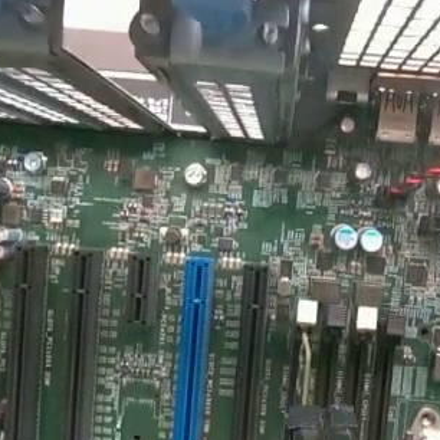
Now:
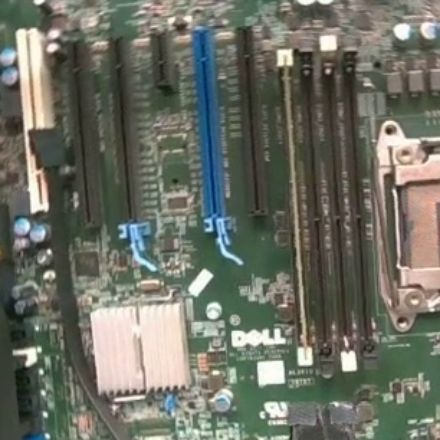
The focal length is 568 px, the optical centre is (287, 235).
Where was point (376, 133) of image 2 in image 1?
[409, 419]
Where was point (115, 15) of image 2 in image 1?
[90, 210]
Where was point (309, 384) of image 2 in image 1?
out of view
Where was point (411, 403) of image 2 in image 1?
out of view
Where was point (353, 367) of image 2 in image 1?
out of view
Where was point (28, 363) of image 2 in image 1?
out of view
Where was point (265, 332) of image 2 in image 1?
out of view
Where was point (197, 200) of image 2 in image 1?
out of view
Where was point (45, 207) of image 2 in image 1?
out of view
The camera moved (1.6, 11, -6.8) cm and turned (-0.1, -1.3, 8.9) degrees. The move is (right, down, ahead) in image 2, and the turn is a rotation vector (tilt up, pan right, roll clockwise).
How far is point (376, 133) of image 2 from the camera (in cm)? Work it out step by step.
Same point in image 1: (409, 419)
Lens distortion: small
With the camera's turn undone = (409, 419) rotated by (0.1, 1.3, -8.9) degrees = (450, 397)
Disparity in y = 397 - 133 = 264 px
Pixels from centre = 397 - 235 = 162 px
Depth = (focal length · move down - pixels from centre · move ahead) / disparity = (568 · 11 - 162 · (-6.8)) / 264 = (6248 - (-1101.6)) / 264 = 7349.6 / 264 = 27.8 cm
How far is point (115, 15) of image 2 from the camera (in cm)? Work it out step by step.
Same point in image 1: (90, 210)
Lens distortion: small
With the camera's turn undone = (90, 210) rotated by (0.1, 1.3, -8.9) degrees = (103, 239)
Disparity in y = 239 - 15 = 224 px
Pixels from centre = 239 - 235 = 4 px
Depth = (focal length · move down - pixels from centre · move ahead) / disparity = (568 · 11 - 4 · (-6.8)) / 224 = (6248 - (-27.2)) / 224 = 6275.2 / 224 = 28.0 cm
